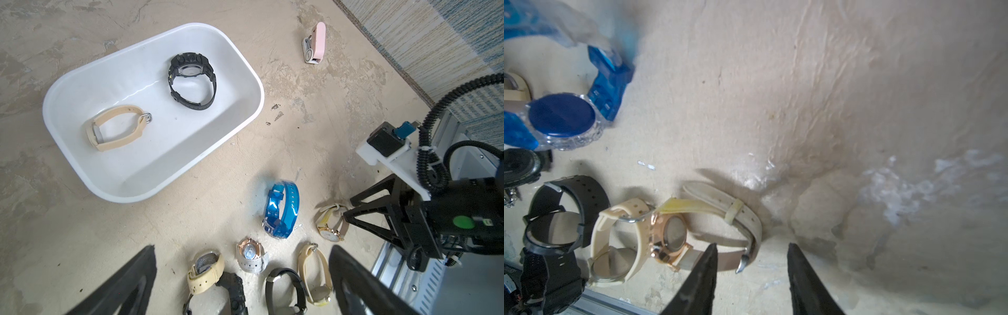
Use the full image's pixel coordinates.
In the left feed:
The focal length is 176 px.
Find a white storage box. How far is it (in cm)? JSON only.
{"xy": [130, 169], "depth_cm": 24.4}
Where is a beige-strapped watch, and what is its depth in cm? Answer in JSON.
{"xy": [117, 128], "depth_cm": 25.3}
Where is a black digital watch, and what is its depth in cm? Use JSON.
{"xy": [191, 78], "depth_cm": 30.0}
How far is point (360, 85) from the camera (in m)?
0.402
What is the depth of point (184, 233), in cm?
24.4
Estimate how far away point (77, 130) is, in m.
0.210
